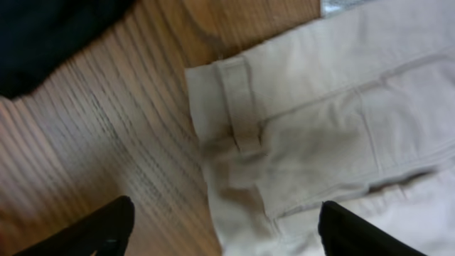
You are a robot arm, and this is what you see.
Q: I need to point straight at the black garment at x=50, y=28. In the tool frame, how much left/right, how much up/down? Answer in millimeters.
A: 91 mm left, 67 mm up
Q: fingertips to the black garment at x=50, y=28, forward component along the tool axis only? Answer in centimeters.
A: roughly 5.7 cm
